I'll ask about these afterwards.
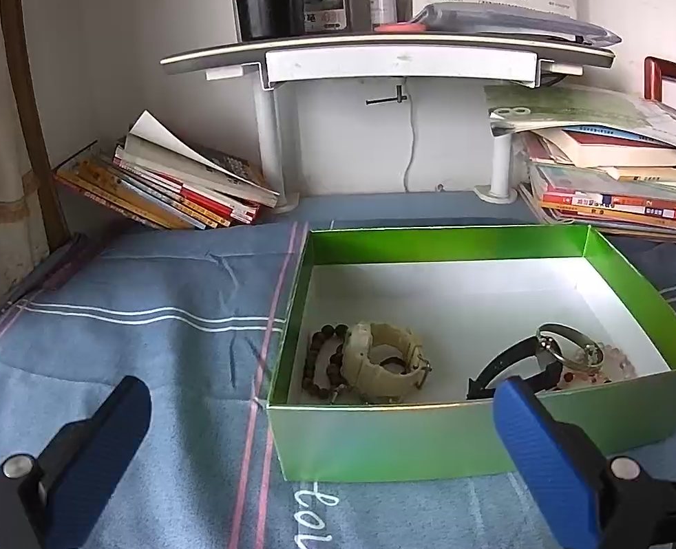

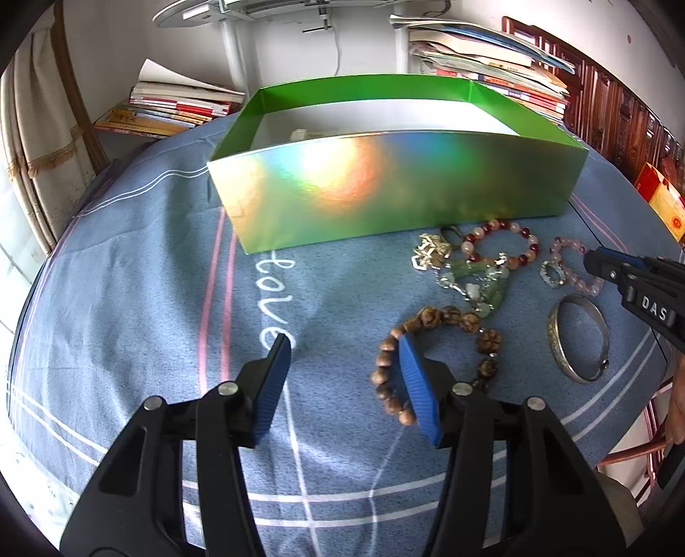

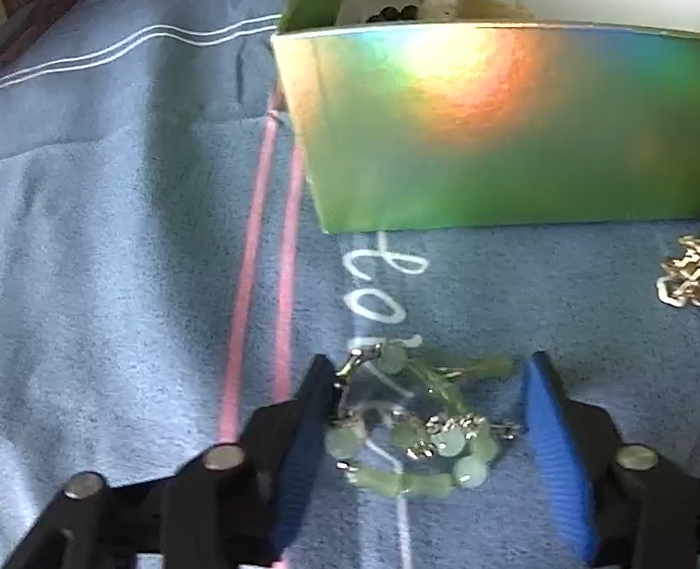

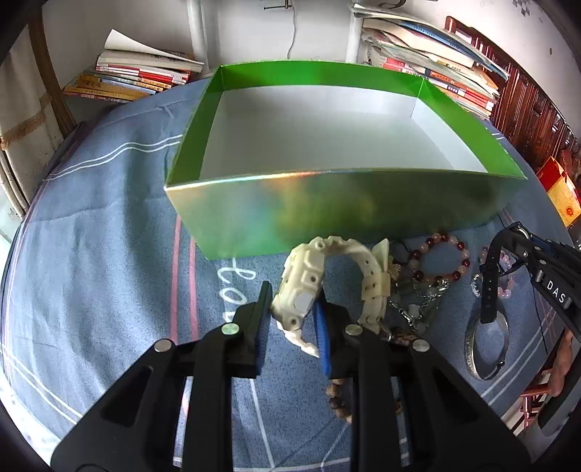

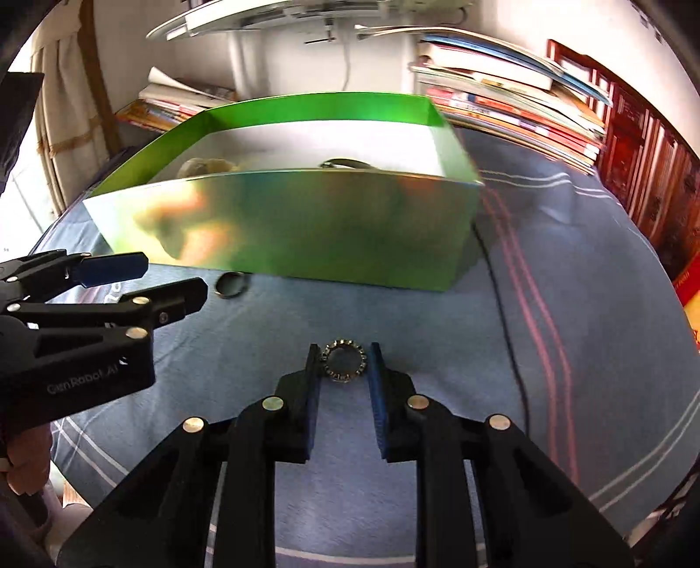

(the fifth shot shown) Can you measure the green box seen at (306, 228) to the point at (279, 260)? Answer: Estimated: 1.3 in.
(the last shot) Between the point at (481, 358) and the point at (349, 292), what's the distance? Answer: Roughly 3.3 in in a straight line.
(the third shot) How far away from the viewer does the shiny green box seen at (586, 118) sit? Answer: Its depth is about 4.3 in.
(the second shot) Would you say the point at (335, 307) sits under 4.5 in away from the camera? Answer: no
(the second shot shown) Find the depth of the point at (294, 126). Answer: The depth is 11.1 in.
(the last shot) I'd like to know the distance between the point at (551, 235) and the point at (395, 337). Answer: Estimated: 7.1 in.
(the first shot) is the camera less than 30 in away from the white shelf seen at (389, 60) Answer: yes
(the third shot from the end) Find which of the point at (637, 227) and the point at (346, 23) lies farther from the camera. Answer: The point at (346, 23), by depth.
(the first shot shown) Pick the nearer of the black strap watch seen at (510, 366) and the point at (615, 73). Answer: The black strap watch seen at (510, 366) is the nearer one.
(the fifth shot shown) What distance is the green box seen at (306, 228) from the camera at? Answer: 5.1 in, roughly.
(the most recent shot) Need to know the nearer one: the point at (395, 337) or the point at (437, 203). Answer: The point at (437, 203) sits closer.
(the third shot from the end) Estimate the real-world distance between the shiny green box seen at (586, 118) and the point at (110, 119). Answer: ~9.0 in
